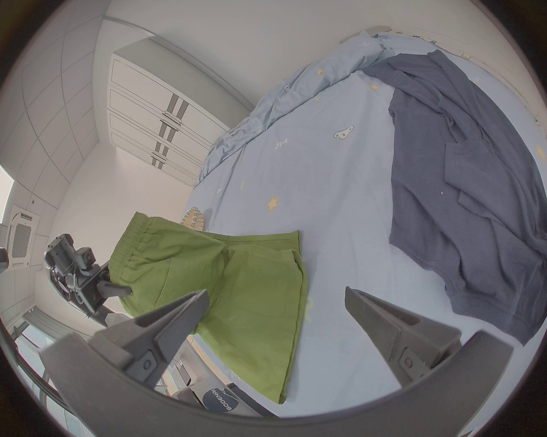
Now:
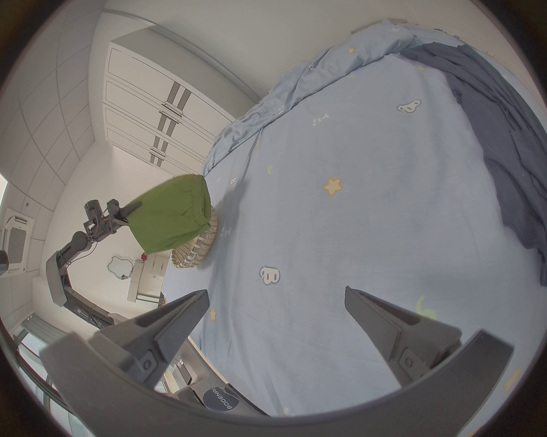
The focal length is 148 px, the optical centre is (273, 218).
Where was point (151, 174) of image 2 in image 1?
[152, 175]
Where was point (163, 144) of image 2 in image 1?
[164, 149]
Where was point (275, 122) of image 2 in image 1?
[255, 139]
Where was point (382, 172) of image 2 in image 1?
[302, 194]
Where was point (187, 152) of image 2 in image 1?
[186, 157]
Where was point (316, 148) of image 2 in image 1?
[271, 170]
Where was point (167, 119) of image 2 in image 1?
[168, 126]
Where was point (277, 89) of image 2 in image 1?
[260, 107]
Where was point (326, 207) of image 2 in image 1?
[265, 219]
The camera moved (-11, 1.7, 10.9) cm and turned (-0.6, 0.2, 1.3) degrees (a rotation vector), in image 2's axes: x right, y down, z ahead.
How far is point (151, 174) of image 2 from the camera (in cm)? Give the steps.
Match in image 1: (152, 175)
Lens distortion: too large to triangulate
Estimated depth ≈ 193.6 cm
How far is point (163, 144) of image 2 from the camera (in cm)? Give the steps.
Match in image 1: (164, 149)
Lens distortion: too large to triangulate
Estimated depth ≈ 145.9 cm
